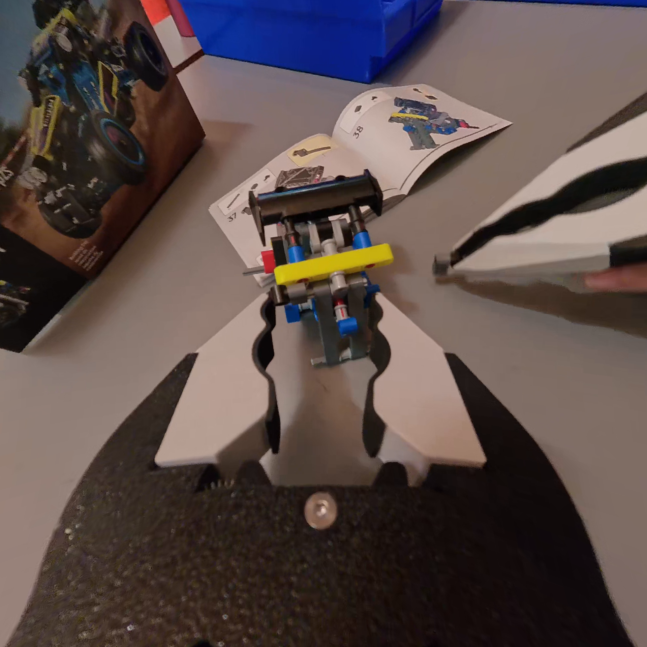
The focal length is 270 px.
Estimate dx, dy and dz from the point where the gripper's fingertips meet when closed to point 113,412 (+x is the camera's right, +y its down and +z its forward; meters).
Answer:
(-0.132, 0.070, 0.018)

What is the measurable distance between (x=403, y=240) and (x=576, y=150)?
9.7 cm

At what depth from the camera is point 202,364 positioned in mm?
88

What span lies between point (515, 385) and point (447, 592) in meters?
0.138

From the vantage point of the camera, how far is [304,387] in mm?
163

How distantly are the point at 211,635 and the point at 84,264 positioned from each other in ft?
0.847

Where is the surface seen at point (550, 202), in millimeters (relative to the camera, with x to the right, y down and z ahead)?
(110, -58, 131)

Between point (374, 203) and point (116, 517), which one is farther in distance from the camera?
point (374, 203)

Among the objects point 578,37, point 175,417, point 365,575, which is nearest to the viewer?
point 365,575

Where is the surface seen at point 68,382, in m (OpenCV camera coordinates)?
(-0.172, 0.040, 0.184)

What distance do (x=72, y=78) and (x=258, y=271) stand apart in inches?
6.74

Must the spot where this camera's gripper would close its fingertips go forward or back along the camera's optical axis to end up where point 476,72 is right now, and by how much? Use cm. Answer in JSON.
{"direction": "forward", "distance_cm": 12.8}

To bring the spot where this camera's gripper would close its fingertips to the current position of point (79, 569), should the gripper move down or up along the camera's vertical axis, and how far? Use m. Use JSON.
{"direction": "down", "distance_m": 0.056}

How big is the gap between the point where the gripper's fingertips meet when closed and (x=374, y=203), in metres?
0.055

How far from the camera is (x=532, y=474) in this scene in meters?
0.060

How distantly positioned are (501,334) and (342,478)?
0.123 metres

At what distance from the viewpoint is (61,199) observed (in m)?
0.187

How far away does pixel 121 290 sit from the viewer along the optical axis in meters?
0.214

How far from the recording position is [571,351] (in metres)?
0.152

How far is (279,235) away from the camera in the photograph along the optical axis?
133 mm

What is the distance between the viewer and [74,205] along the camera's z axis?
0.194m

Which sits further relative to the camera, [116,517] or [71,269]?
[71,269]

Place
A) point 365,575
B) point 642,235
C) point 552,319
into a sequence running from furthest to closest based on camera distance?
point 552,319, point 642,235, point 365,575

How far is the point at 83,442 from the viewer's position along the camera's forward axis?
0.165 meters

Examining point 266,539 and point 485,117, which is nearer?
point 266,539

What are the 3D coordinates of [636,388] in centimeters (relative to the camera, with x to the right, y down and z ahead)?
(16.1, 3.4, 14.0)

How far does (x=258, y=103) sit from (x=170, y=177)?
0.140 metres
